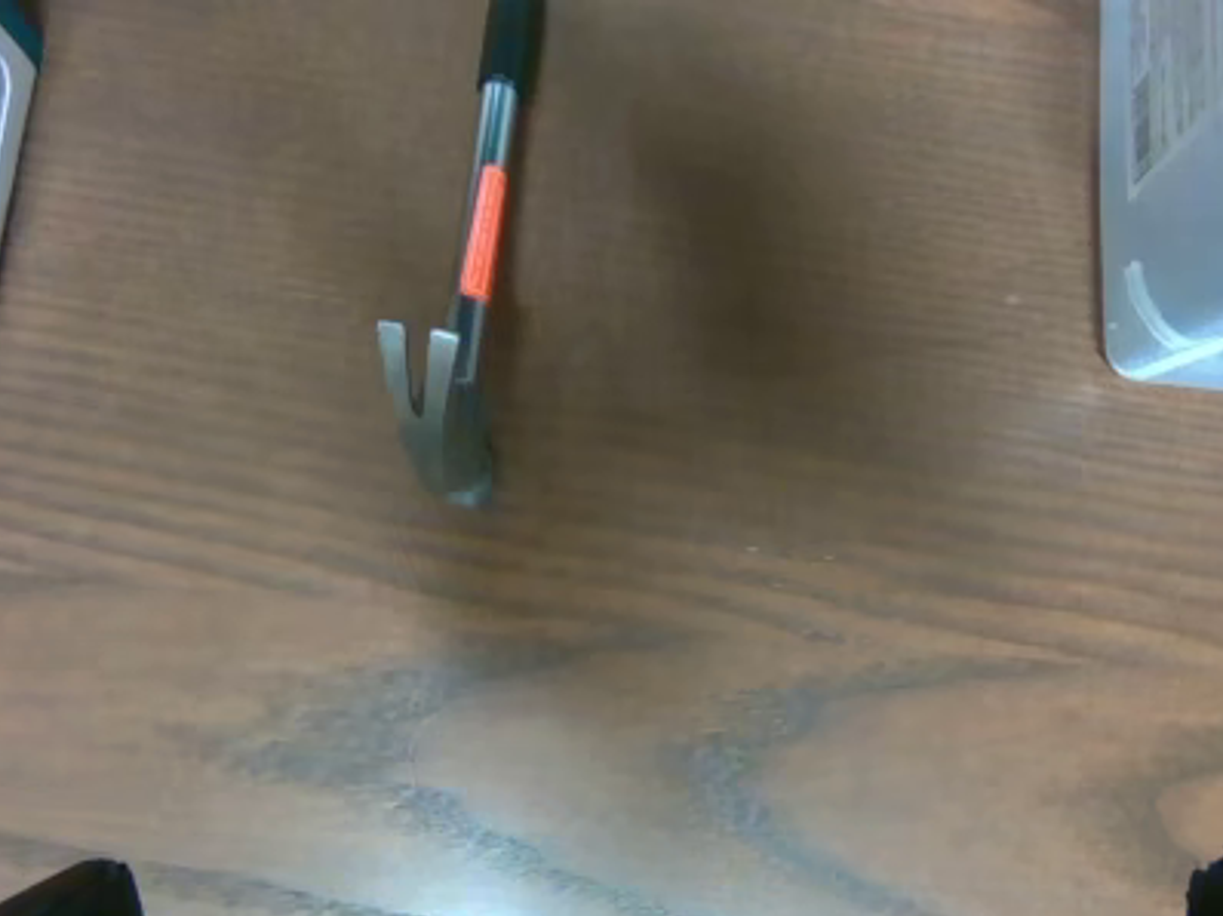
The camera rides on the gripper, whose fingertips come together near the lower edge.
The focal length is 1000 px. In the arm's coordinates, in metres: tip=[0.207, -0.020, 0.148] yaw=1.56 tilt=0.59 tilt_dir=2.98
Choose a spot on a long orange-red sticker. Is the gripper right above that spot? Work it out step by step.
Long orange-red sticker: pixel (487, 229)
Spot straight below the gripper: (629, 767)
Gap right in the picture ≈ -0.037 m
Gap up in the picture ≈ 0.128 m
Picture right, in the arm's axes = (cos(yaw), sin(yaw)) = (cos(1.56), sin(1.56)) = (0.011, 1.000)
Picture up, in the arm's axes = (-sin(yaw), cos(yaw)) = (-1.000, 0.011)
Move = gap right × picture right + gap up × picture up = -0.037 × (0.011, 1.000) + 0.128 × (-1.000, 0.011) = (-0.128, -0.036) m
Goal = tip + move = (0.207, -0.020) + (-0.128, -0.036) = (0.079, -0.056) m
Length of the move = √((-0.128)² + (-0.036)²) = 0.133 m
Lined up (within 0.02 m)? 0.133 ≥ 0.02, so no
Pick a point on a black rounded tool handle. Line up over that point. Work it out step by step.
Black rounded tool handle: pixel (508, 47)
Spot straight below the gripper: (629, 767)
Gap right in the picture ≈ -0.035 m
Gap up in the picture ≈ 0.183 m
Picture right, in the arm's axes = (cos(yaw), sin(yaw)) = (cos(1.56), sin(1.56)) = (0.011, 1.000)
Picture up, in the arm's axes = (-sin(yaw), cos(yaw)) = (-1.000, 0.011)
Move = gap right × picture right + gap up × picture up = -0.035 × (0.011, 1.000) + 0.183 × (-1.000, 0.011) = (-0.183, -0.033) m
Goal = tip + move = (0.207, -0.020) + (-0.183, -0.033) = (0.024, -0.053) m
Length of the move = √((-0.183)² + (-0.033)²) = 0.186 m
Already lined up (within 0.02 m)? 0.186 ≥ 0.02, so no
